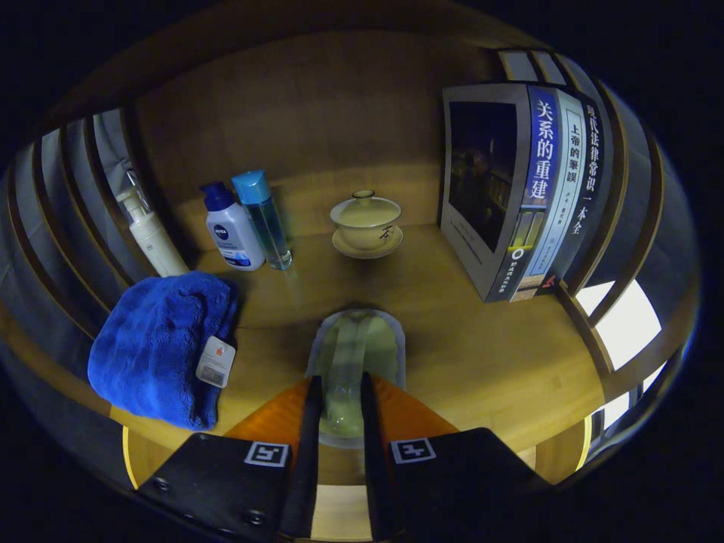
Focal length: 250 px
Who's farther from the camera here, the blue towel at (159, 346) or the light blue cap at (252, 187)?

The light blue cap

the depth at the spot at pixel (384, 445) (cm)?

Around 6.8 cm

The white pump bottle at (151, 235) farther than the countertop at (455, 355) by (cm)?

Around 3.7 cm

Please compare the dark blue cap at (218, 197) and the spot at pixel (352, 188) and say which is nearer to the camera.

The dark blue cap at (218, 197)

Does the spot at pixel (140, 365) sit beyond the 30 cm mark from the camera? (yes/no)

No

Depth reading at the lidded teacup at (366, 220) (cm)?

Around 26.2 cm

